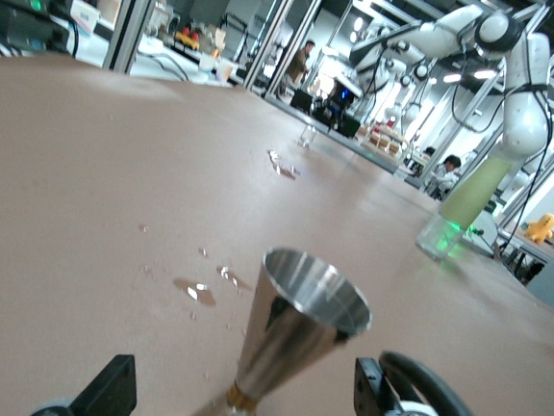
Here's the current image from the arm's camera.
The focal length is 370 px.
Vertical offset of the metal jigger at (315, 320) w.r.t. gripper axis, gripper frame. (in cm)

3.8 centimeters up

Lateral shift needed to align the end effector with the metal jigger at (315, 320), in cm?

2.6 centimeters right

